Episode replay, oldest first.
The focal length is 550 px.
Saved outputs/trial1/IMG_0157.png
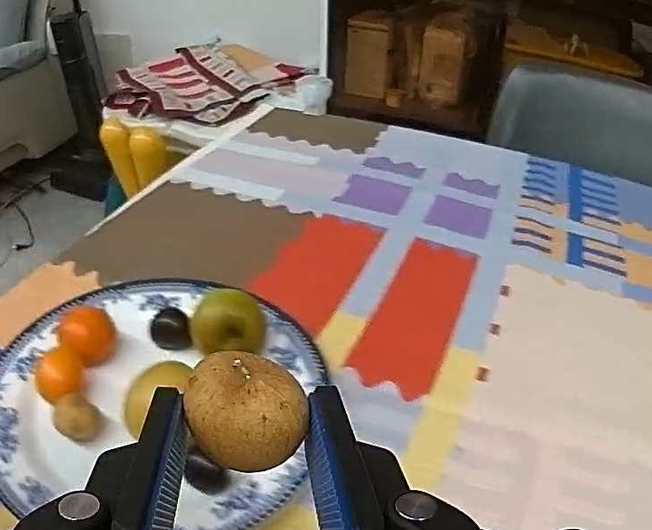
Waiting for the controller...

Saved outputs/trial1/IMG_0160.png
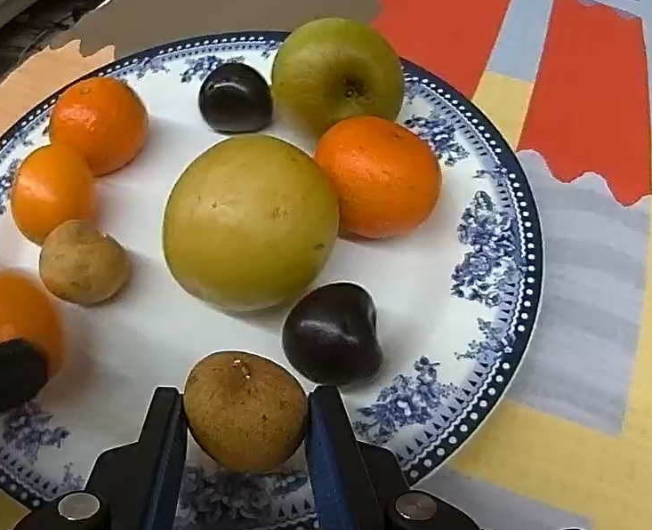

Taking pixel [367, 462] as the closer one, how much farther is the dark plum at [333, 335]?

around 4.4cm

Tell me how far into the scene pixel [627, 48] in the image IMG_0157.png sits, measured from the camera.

around 109.8cm

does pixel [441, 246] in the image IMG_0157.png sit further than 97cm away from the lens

no

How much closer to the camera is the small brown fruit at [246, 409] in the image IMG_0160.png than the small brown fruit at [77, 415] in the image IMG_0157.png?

16.9cm

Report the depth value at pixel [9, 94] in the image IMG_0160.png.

around 24.6cm

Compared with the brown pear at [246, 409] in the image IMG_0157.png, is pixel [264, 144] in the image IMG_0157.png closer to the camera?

no

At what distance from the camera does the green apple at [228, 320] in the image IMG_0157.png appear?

around 32.3cm

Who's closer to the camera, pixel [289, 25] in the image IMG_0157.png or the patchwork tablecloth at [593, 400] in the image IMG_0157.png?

the patchwork tablecloth at [593, 400] in the image IMG_0157.png

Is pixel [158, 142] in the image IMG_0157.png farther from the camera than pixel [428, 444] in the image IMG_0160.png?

yes

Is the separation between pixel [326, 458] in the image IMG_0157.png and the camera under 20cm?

yes

